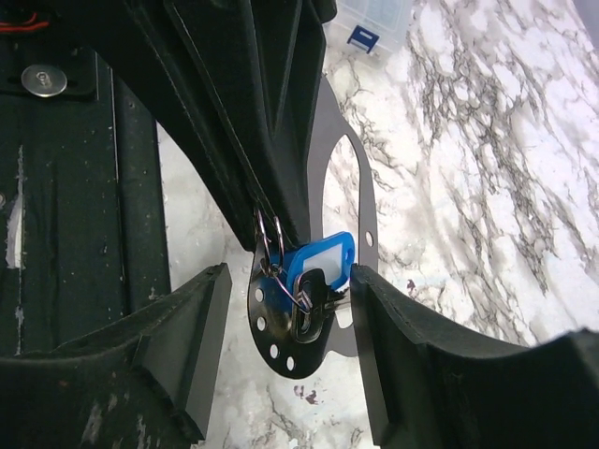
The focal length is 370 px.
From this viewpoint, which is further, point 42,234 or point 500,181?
point 500,181

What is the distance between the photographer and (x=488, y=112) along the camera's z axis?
460 millimetres

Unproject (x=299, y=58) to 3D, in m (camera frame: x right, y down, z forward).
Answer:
(-0.001, -0.060, 0.129)

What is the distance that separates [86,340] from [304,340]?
6.5 cm

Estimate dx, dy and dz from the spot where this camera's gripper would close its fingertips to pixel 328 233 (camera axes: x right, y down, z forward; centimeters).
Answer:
(3.0, -1.4, 18.1)

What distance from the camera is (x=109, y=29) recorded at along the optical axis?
3.28 inches

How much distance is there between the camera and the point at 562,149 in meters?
0.489

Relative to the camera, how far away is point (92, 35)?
3.35 inches

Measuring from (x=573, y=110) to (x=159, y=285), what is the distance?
601 millimetres

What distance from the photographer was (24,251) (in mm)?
247

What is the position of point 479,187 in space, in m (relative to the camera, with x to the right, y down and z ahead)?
(0.200, -0.045, 0.412)

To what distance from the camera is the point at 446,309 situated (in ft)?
1.134

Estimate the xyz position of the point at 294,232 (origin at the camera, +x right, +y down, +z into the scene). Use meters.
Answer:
(-0.003, 0.002, 0.119)

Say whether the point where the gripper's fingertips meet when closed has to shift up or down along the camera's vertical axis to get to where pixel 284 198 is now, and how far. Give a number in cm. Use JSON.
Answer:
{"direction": "up", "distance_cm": 2.8}

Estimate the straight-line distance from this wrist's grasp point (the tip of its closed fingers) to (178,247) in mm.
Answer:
161

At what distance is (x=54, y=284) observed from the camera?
0.248m

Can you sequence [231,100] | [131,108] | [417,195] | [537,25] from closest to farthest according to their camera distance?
[231,100]
[131,108]
[417,195]
[537,25]

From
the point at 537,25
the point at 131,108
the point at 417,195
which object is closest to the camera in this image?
the point at 131,108

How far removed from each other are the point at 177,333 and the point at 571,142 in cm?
59.3

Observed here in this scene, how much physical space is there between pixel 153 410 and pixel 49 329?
0.697 feet

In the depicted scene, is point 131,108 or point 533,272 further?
point 533,272

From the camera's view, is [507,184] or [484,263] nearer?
[484,263]

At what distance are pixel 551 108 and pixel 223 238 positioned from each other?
0.501m

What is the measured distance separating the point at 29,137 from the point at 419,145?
0.358 m

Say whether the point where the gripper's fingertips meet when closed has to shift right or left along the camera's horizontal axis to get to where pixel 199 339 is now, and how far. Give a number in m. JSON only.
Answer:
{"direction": "left", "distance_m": 0.025}

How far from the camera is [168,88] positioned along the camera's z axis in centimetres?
9.2

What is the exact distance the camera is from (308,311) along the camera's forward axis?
12.0 cm
